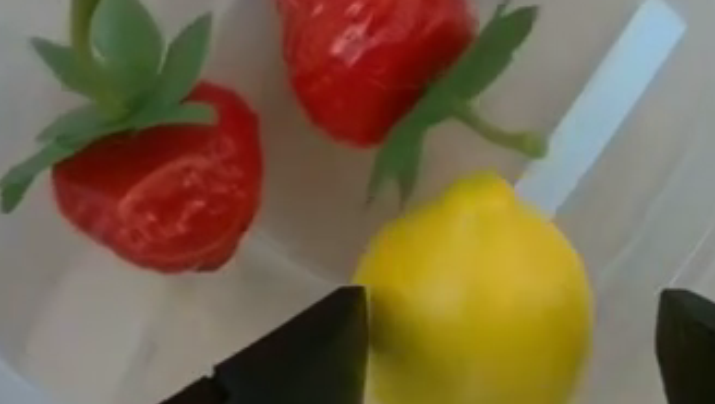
(1) Does the yellow lemon located at <474, 315> lie beyond 50 mm of the camera?
Solution: Yes
(2) How far is pixel <641, 372> from me, looking through this camera?
Solution: 168 mm
(3) Do you think pixel <665, 306> or pixel <273, 219> is closer to the camera?
Solution: Pixel <665, 306>
(4) Could you estimate how far pixel <648, 396> is from the camera?
Solution: 172 mm
